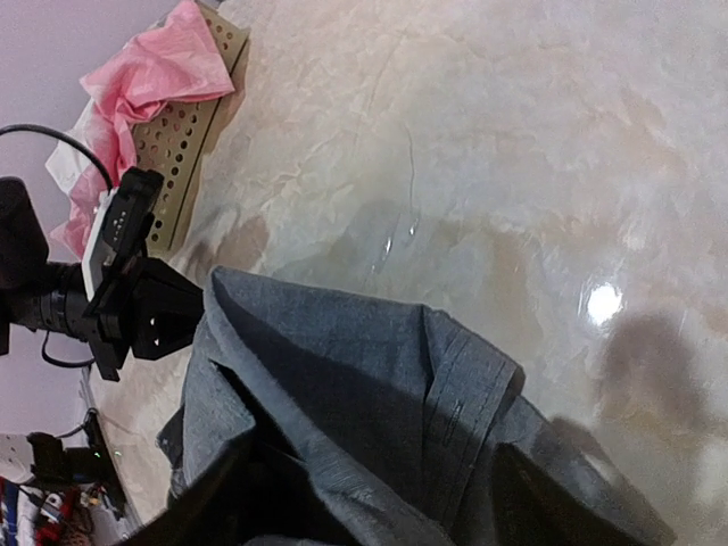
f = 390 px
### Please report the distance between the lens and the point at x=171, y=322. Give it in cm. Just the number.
26.1

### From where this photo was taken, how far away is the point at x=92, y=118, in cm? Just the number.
29.1

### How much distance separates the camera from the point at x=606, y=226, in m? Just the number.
0.146

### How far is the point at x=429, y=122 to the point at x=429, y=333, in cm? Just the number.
12.3

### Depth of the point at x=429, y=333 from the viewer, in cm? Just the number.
16.2

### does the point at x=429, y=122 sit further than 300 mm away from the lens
No

